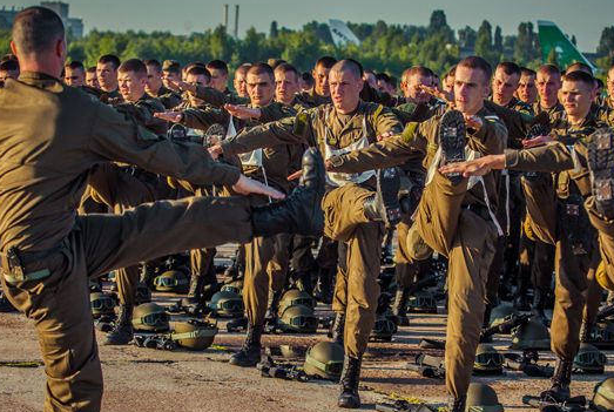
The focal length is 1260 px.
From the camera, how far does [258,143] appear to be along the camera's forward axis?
10836 mm

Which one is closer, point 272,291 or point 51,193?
point 51,193

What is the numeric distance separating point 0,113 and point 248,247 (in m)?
5.34

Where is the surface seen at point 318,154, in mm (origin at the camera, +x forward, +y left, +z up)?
(7407, -69, 303)

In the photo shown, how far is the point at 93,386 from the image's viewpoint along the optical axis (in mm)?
6182

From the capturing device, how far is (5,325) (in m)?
12.5

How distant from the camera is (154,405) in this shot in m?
9.26

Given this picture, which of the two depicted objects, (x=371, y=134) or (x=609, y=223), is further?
(x=371, y=134)

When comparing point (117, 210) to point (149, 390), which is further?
point (117, 210)

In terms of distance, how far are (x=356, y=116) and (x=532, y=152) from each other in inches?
108

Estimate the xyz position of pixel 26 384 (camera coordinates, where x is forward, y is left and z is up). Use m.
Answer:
(9.82, 2.18, -1.39)

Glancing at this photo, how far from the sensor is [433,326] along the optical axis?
1358cm

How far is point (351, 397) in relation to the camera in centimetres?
951

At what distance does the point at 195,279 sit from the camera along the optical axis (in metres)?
14.7

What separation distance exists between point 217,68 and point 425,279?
4.34 meters

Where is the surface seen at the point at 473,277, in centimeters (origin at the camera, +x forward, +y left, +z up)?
(855, -114, -49)

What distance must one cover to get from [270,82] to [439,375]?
3.79 meters

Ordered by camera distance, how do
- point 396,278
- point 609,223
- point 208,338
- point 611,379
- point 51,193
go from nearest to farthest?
point 51,193 → point 609,223 → point 611,379 → point 208,338 → point 396,278

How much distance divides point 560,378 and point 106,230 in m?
4.75

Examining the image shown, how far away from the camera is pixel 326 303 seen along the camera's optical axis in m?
14.8

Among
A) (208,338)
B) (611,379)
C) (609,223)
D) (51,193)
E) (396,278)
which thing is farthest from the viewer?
(396,278)

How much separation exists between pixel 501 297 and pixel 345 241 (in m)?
5.94

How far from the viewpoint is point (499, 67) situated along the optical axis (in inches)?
561
